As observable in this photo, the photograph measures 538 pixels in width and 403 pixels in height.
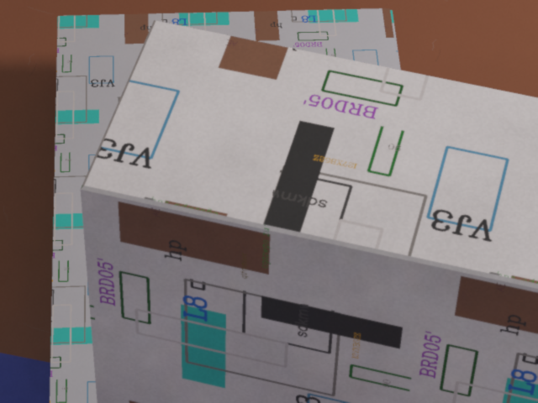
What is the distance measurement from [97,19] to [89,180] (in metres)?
0.326

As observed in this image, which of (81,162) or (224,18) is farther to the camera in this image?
(224,18)

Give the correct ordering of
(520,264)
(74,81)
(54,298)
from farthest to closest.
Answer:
(74,81)
(54,298)
(520,264)

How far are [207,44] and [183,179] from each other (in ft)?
0.153

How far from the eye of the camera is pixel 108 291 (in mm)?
493

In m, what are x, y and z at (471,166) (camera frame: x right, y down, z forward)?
(0.050, -0.009, 0.471)

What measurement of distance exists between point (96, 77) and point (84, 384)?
0.148 m

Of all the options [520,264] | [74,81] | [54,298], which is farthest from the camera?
[74,81]

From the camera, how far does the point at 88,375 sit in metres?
0.668

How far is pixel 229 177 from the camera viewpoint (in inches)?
18.40

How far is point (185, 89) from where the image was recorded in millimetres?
486

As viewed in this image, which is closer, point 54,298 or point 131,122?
point 131,122

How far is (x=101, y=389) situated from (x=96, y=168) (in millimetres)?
85

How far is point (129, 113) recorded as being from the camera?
48.0 centimetres

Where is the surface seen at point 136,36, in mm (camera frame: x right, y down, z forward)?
(-54, -67, 777)

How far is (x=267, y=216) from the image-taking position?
460 millimetres

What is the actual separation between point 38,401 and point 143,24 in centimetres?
17.1

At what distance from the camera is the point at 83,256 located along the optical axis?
702 mm

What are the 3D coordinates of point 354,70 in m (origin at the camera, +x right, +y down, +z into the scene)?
(0.022, -0.034, 0.492)

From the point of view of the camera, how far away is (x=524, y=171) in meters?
0.471

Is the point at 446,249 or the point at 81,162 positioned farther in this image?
the point at 81,162

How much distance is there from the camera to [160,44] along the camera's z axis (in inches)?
19.55
